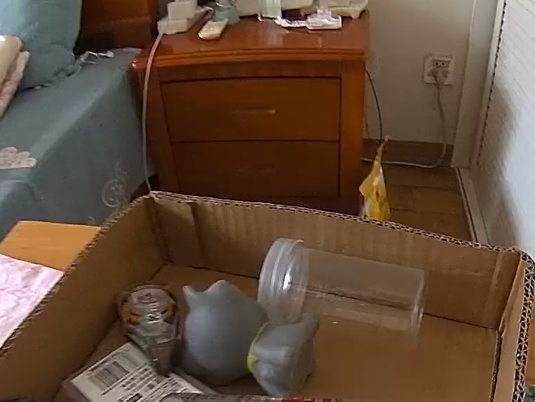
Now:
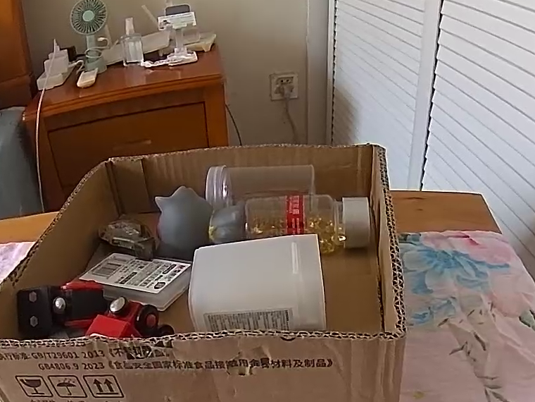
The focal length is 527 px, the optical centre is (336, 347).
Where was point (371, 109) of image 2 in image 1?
[531, 123]
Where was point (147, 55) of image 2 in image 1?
[286, 12]
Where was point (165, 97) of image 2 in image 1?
[298, 66]
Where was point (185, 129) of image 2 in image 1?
[316, 104]
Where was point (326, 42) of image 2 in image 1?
[491, 29]
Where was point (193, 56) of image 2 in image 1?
[337, 22]
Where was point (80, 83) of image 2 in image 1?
[203, 35]
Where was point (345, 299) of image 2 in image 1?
out of view
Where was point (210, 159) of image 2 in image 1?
[283, 222]
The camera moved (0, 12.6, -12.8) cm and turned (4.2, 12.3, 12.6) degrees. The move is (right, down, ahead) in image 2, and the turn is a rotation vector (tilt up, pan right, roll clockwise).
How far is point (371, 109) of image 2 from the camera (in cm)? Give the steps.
In image 1: (531, 123)
Lens distortion: too large to triangulate
Depth by eye ≈ 113.7 cm
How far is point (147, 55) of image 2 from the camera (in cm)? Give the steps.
In image 1: (286, 12)
Lens distortion: too large to triangulate
Depth by eye ≈ 114.0 cm
